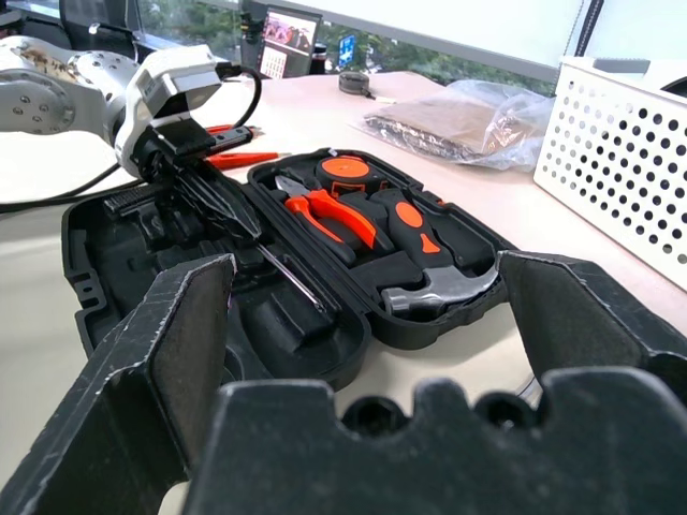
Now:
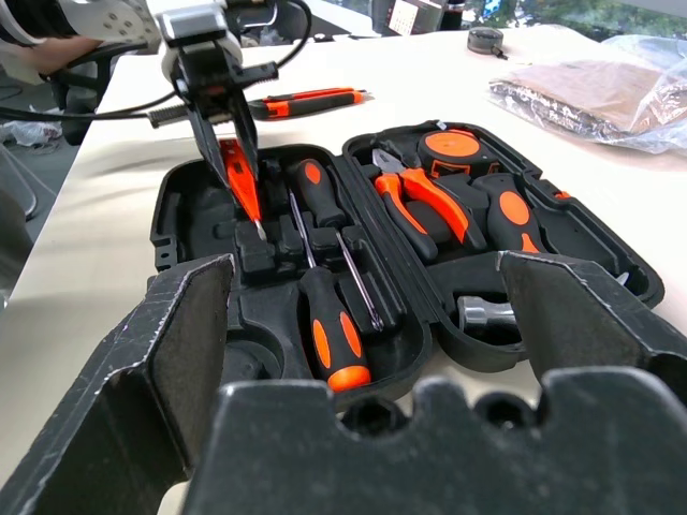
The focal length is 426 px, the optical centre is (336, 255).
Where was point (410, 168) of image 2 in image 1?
[314, 190]
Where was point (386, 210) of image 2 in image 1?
[303, 226]
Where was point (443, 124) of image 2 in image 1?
[334, 152]
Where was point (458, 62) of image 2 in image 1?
[332, 101]
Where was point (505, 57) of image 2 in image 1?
[372, 97]
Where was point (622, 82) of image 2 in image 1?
[469, 116]
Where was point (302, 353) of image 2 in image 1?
[255, 357]
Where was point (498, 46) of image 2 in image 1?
[366, 88]
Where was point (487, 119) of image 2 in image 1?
[369, 147]
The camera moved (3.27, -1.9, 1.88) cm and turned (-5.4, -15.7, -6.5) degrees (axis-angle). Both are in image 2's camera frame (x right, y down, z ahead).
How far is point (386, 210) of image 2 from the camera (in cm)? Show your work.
Same point in image 1: (303, 226)
Lens distortion: small
Corrected for the turn = (303, 226) rotated by (5.4, 15.7, 6.5) degrees = (427, 187)
Shift in x = 427 − 386 = 41 px
Pixels from centre = 427 − 336 = 91 px
Depth = (focal length × move right − pixels from centre × move ahead) ÷ shift = (426 × 3.27 − 91 × 1.88) ÷ 41 = (1393.02 − 171.08) ÷ 41 = 1221.94 ÷ 41 = 29.8 cm
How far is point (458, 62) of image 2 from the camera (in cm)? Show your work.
Same point in image 1: (332, 101)
Lens distortion: small
Corrected for the turn = (332, 101) rotated by (5.4, 15.7, 6.5) degrees = (475, 53)
Shift in x = 475 − 458 = 17 px
Pixels from centre = 475 − 336 = 139 px
Depth = (focal length × move right − pixels from centre × move ahead) ÷ shift = (426 × 3.27 − 139 × 1.88) ÷ 17 = (1393.02 − 261.32) ÷ 17 = 1131.7 ÷ 17 = 66.6 cm
